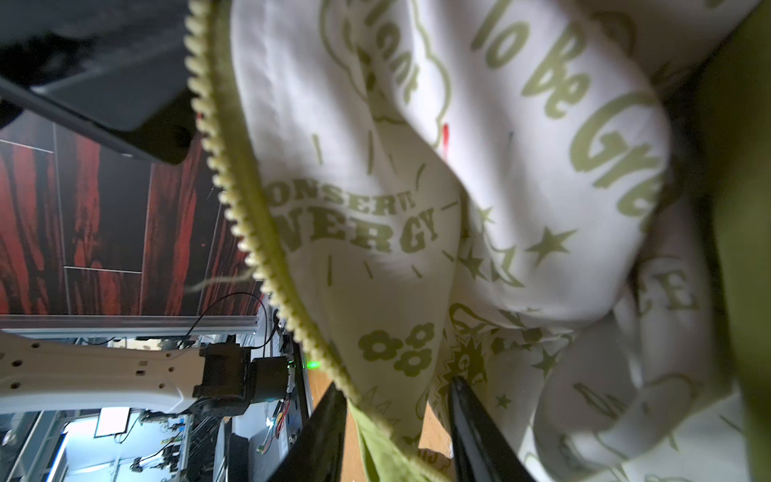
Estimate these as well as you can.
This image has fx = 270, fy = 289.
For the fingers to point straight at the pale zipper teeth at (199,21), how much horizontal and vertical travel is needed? 1.4 inches left; 3.9 inches up.
